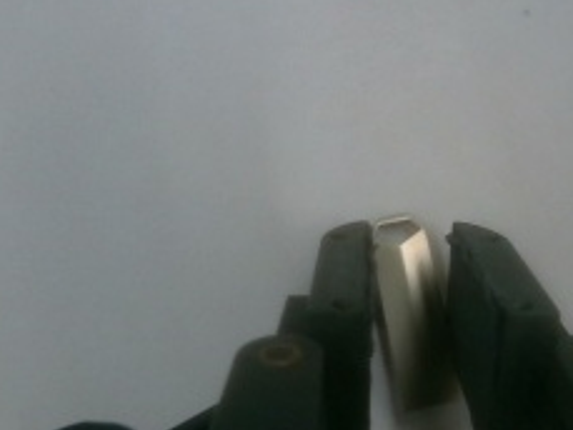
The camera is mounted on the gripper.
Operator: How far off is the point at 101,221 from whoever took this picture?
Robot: 12.4cm.
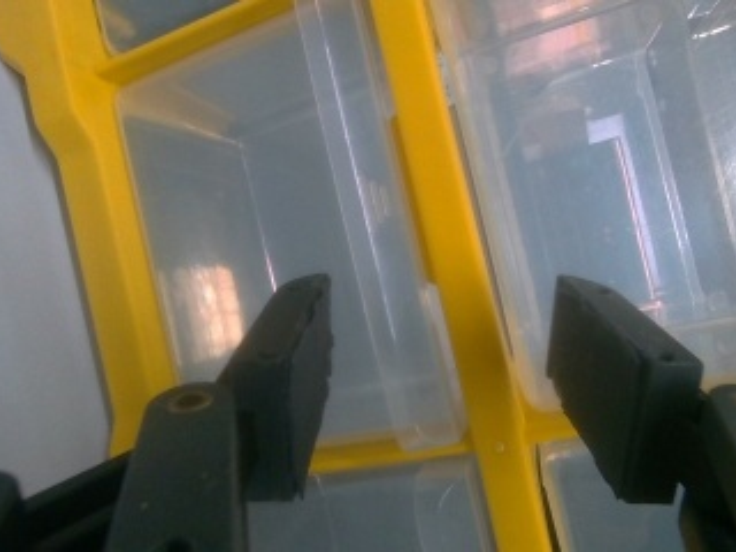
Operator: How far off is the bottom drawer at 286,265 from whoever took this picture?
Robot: 14.0cm.
